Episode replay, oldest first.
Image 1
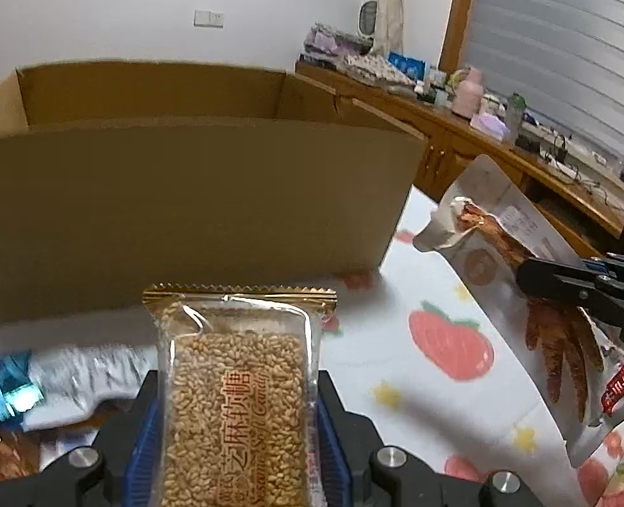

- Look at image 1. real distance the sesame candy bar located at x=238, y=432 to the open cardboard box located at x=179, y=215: 142 mm
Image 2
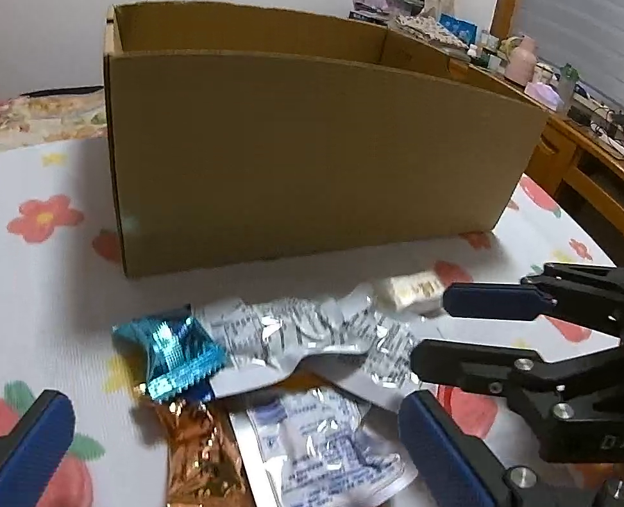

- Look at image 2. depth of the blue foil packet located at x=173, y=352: 142 mm
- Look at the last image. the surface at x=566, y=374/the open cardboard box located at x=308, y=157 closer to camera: the surface at x=566, y=374
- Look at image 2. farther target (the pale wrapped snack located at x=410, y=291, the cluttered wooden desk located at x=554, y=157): the cluttered wooden desk
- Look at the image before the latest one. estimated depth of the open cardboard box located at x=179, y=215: 209 mm
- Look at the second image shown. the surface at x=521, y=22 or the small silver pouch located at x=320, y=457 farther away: the surface at x=521, y=22
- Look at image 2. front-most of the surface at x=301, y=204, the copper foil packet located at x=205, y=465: the copper foil packet located at x=205, y=465
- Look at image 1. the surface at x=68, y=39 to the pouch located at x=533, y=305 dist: 2083 mm
